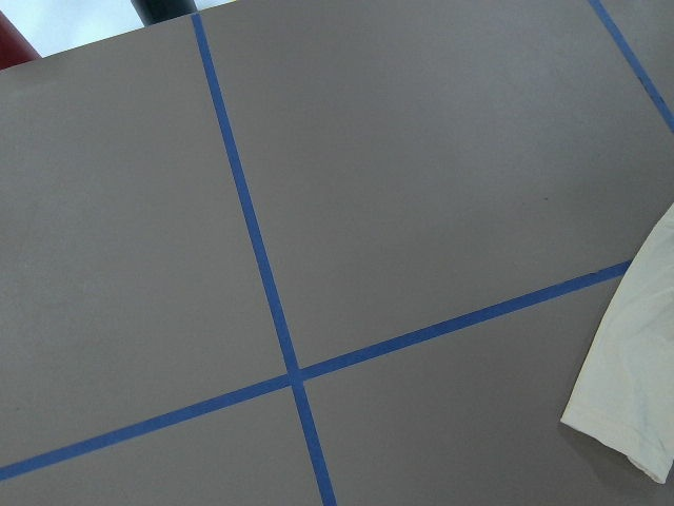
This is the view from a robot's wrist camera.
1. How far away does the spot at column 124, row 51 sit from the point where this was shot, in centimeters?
The camera is 51.9 cm from the spot at column 124, row 51.
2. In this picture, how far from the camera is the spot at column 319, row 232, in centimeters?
I'd estimate 44.3 cm.
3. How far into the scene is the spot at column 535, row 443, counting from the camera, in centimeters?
37.9 cm or so.
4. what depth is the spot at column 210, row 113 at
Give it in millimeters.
It's 489 mm away.
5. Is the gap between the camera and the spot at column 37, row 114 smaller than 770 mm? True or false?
True
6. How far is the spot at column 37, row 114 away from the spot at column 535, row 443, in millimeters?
The distance is about 558 mm.
